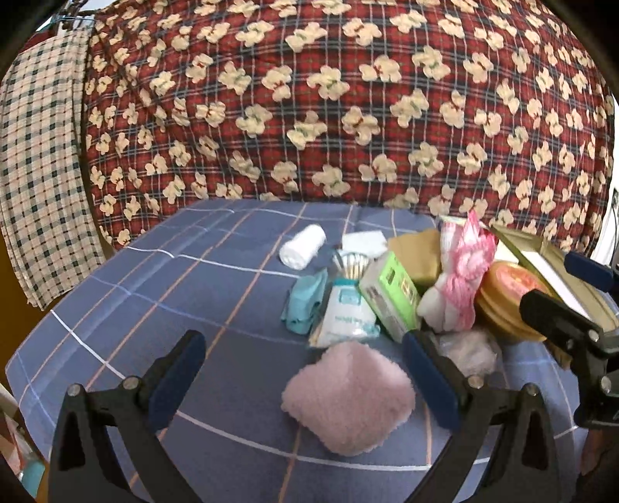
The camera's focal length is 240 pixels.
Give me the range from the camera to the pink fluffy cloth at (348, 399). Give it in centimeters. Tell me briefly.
11.6 centimeters or so.
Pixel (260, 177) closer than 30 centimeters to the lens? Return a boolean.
false
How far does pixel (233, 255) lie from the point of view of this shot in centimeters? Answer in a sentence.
It's roughly 30.8 centimeters from the lens.
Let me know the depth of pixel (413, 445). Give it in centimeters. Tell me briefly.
About 10.9 centimeters.
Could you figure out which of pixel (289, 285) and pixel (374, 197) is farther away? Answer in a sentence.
Pixel (374, 197) is further away.
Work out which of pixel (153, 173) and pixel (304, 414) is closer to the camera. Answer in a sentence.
Pixel (304, 414) sits closer.
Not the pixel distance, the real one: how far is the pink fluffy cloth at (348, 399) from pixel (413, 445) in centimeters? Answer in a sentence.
They're about 6.5 centimeters apart.
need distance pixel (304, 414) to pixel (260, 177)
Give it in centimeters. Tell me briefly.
Straight line: 47.3 centimeters.
